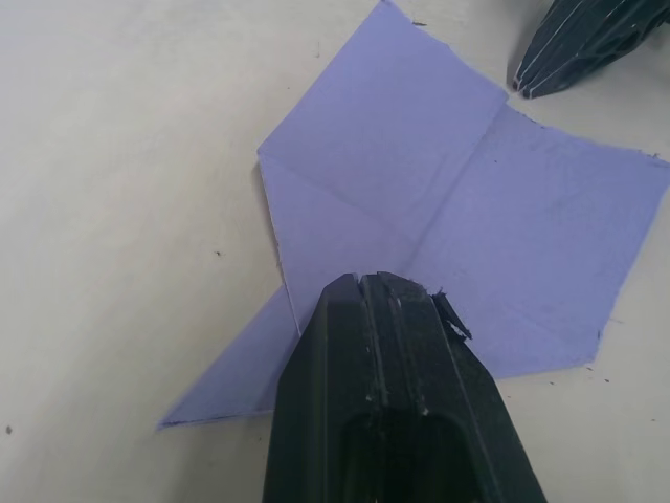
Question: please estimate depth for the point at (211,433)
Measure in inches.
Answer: 3.1 in

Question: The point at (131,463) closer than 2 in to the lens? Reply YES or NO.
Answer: NO

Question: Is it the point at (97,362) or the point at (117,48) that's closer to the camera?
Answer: the point at (97,362)

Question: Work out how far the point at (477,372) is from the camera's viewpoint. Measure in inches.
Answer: 2.5 in

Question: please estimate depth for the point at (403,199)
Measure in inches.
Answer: 4.3 in

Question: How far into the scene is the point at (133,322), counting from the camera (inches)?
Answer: 3.5 in

